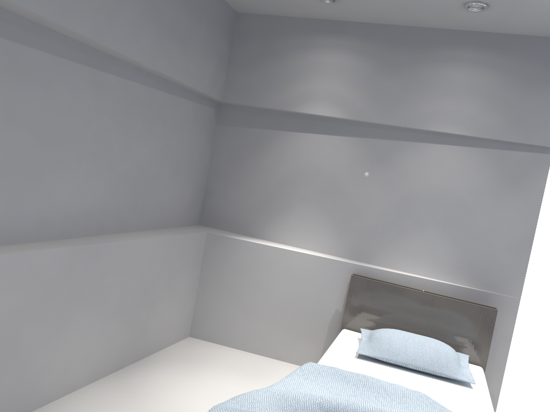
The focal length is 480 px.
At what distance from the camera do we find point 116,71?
287 centimetres

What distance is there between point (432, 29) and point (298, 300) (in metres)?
2.30

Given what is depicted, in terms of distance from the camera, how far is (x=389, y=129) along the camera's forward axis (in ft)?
12.2

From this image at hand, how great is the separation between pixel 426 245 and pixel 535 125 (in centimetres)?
114

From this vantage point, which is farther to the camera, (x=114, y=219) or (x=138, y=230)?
(x=138, y=230)

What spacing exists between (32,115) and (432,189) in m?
2.73

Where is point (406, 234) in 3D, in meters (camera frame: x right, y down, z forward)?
(1.02, 0.22, 3.69)

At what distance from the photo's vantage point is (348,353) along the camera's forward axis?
10.0 ft

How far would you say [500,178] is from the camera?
3.47 metres

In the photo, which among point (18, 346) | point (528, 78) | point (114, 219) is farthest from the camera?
point (528, 78)

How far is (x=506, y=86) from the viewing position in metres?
3.41

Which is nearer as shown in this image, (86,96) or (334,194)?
(86,96)

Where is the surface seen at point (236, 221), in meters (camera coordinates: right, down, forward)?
(-0.33, 0.14, 4.15)

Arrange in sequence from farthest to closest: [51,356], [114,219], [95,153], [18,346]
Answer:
1. [114,219]
2. [95,153]
3. [51,356]
4. [18,346]

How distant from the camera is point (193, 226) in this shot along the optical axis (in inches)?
162

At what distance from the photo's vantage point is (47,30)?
7.72 feet

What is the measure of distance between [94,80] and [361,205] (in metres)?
2.15

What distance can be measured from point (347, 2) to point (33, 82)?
214cm

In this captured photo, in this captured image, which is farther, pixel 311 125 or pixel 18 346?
pixel 311 125

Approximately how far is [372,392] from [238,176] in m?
2.24

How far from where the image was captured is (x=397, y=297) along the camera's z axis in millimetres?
3498

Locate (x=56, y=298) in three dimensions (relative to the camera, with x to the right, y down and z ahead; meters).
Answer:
(-1.17, 0.50, 2.56)

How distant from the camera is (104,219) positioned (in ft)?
9.95
